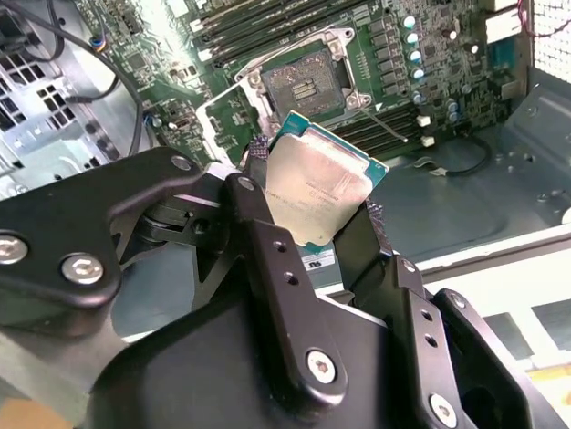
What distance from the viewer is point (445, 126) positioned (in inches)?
12.79

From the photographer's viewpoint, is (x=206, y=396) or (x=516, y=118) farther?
(x=516, y=118)

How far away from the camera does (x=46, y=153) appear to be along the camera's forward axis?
0.258 meters

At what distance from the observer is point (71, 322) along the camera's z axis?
0.058 metres

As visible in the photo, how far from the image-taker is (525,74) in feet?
0.891

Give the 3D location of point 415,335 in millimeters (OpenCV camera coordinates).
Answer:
(30, 28, 84)

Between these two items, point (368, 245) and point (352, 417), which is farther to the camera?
point (368, 245)

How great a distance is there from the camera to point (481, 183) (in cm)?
27.3

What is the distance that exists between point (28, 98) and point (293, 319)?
1.059 feet

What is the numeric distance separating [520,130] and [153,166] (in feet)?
0.867

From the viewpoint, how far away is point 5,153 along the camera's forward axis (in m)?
0.260

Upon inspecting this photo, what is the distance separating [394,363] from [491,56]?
0.975 feet

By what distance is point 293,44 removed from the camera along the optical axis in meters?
0.286

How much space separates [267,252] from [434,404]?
44 millimetres

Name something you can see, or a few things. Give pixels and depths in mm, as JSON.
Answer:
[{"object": "small flat square cpu", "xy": [316, 184], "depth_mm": 143}]

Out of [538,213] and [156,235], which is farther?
[538,213]

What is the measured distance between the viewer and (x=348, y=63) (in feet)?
0.954

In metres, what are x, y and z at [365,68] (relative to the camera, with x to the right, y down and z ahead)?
(0.066, -0.120, 0.298)
